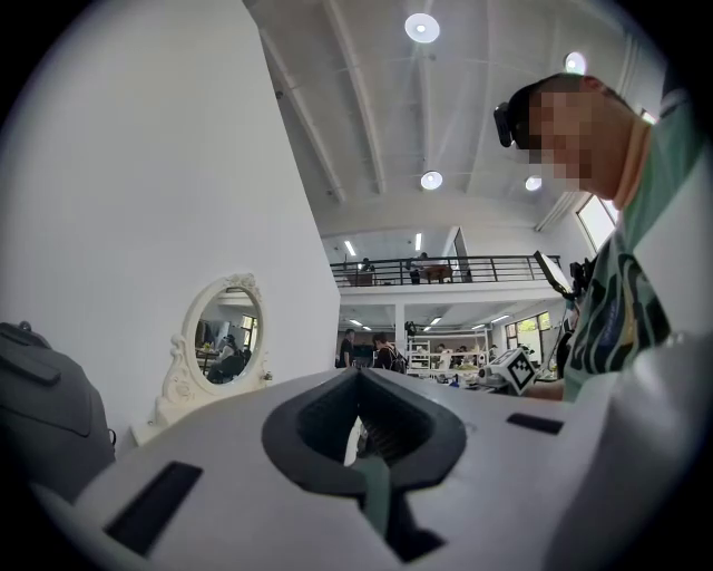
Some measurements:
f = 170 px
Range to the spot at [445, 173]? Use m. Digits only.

4.15

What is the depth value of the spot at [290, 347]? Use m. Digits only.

1.32

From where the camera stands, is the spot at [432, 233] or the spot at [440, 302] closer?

spot at [440, 302]

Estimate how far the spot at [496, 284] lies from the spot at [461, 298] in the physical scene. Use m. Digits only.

1.01

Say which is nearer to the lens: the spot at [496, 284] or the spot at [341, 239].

spot at [496, 284]

